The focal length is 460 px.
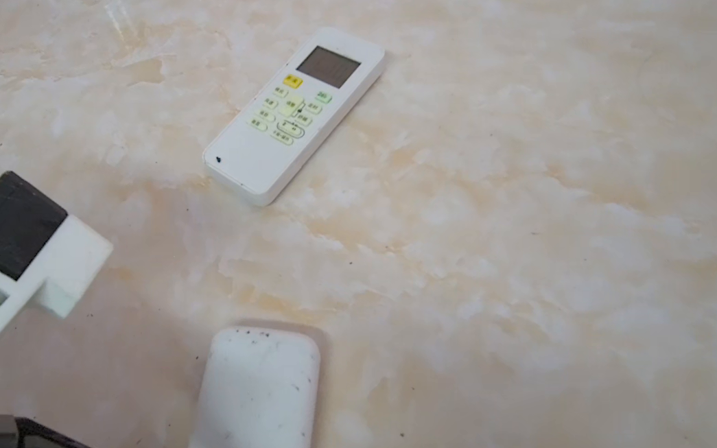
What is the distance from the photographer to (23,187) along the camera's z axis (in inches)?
5.53

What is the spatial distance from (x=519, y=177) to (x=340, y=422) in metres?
0.160

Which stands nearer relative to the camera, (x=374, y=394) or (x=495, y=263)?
(x=374, y=394)

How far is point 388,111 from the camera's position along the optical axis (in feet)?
1.023

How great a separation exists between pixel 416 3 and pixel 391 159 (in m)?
0.139

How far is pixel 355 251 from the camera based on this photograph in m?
0.259

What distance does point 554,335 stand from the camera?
9.26 inches

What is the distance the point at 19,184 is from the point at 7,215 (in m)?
0.011

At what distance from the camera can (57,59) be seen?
35.8 cm

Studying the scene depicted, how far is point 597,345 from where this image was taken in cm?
23.3

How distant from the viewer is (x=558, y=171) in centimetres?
28.3

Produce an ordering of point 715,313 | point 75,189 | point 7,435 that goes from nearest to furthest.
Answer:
point 7,435 < point 715,313 < point 75,189

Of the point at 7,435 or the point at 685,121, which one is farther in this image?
the point at 685,121

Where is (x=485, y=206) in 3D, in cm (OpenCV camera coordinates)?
(6.5, -0.8, 27.3)

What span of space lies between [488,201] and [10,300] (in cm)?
23.4

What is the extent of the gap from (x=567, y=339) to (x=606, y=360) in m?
0.016

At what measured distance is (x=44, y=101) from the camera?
1.090 ft

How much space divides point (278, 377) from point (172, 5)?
32.9 cm

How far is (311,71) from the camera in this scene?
309 millimetres

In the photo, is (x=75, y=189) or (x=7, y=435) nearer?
(x=7, y=435)

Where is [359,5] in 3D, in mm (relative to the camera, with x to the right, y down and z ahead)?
(-4, -155, 370)

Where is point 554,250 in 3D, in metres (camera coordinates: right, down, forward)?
(0.094, 0.013, 0.258)

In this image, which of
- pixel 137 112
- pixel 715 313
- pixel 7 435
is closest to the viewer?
pixel 7 435
